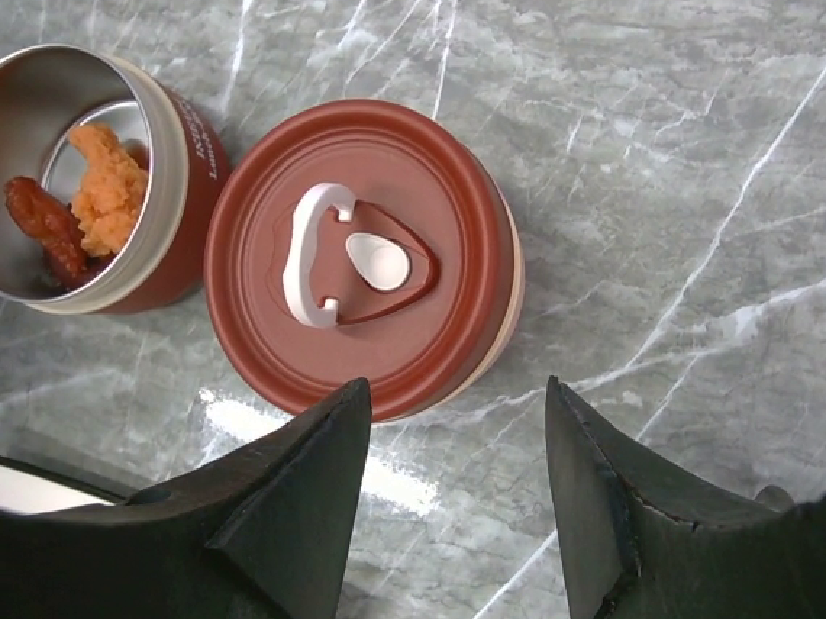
So is the food seen at (107, 202) left of the fingers, or right of them?
left
If you want to line up with the red lid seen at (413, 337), is it a left or a right move?
left
How far are the fingers' ends from the container seen at (55, 87)?
around 25.4 centimeters
Suppose you drive the end effector forward by 20 centimeters. Would you still come up short of the food seen at (107, 202)? (yes/no)
no
